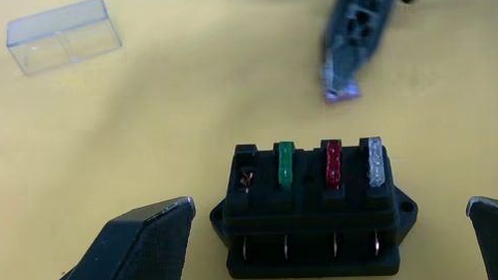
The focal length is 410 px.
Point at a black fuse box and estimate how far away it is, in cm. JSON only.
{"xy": [314, 220], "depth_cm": 13.8}
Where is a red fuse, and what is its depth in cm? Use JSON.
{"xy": [332, 173], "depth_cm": 13.9}
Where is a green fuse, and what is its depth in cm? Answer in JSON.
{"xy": [286, 148], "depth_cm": 14.7}
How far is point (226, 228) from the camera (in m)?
0.14
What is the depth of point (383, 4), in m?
0.21
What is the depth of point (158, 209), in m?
0.09
